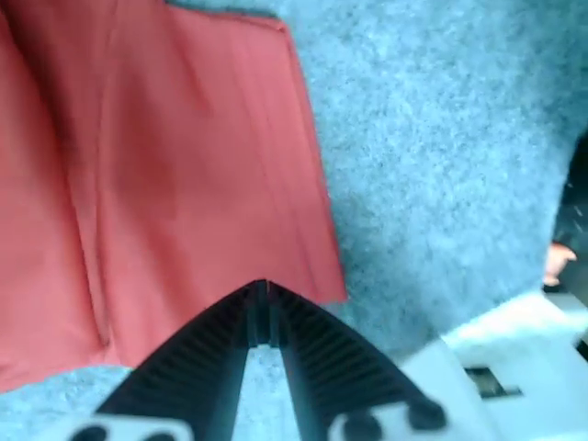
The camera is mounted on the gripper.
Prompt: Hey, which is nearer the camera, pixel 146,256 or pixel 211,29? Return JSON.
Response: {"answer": "pixel 211,29"}

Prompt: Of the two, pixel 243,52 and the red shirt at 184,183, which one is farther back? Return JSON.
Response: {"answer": "red shirt at 184,183"}

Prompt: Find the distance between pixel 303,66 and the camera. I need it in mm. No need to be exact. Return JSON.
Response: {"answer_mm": 130}

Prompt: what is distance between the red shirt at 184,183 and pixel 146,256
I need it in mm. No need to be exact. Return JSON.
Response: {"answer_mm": 31}

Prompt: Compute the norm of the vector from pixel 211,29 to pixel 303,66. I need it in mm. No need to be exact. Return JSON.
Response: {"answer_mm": 29}

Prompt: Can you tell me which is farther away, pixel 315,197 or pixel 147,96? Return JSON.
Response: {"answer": "pixel 315,197"}

